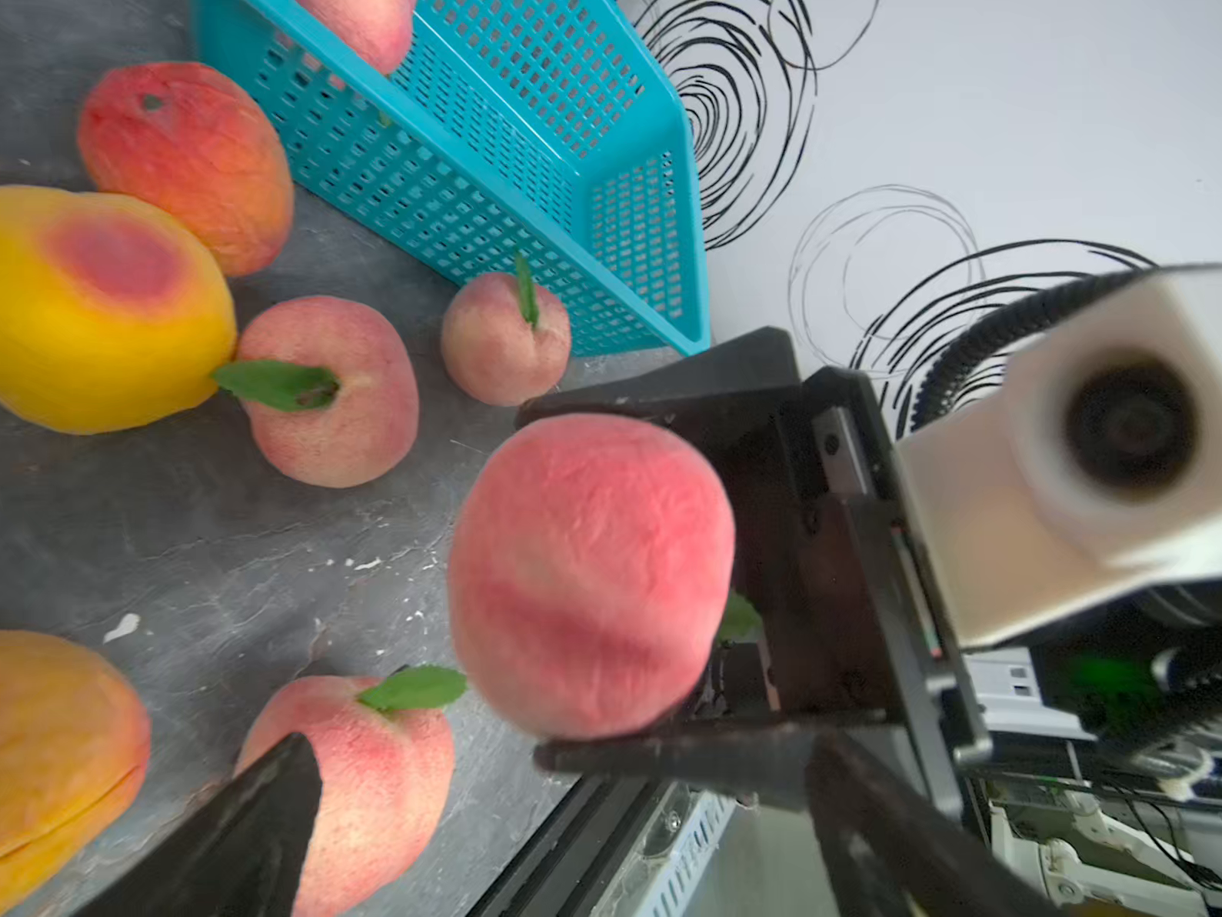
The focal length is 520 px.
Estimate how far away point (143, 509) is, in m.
0.206
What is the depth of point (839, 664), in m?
0.135
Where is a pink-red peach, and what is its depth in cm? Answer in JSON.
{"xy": [593, 537], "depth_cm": 10.6}
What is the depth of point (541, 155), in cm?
46.8
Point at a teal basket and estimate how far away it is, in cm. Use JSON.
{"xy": [516, 142], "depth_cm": 44.7}
